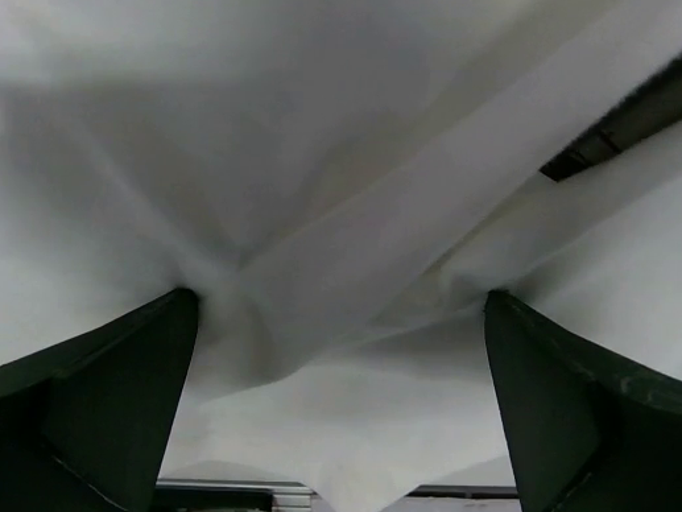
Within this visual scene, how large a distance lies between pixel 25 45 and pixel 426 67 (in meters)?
0.069

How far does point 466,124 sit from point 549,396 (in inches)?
2.12

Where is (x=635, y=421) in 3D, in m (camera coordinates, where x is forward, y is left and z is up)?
(0.067, -0.039, -0.022)

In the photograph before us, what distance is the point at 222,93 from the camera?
0.094 meters

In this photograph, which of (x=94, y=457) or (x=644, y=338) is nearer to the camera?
(x=94, y=457)

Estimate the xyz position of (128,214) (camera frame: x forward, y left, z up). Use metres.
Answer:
(0.118, 0.048, 0.009)

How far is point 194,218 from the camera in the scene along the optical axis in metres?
0.118

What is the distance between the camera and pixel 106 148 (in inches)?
4.15

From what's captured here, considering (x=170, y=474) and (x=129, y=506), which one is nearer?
(x=129, y=506)

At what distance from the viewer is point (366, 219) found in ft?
0.376

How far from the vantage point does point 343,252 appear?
0.396ft

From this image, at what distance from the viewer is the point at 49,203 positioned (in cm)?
11.7

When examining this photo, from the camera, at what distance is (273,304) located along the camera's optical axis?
13.5 cm

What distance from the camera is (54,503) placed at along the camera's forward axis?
85 millimetres

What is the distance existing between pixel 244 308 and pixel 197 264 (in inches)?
0.70

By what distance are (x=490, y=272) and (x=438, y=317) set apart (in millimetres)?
23

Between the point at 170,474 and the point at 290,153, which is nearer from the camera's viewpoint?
the point at 290,153

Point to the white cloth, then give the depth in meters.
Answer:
(342,120), 0.099 meters
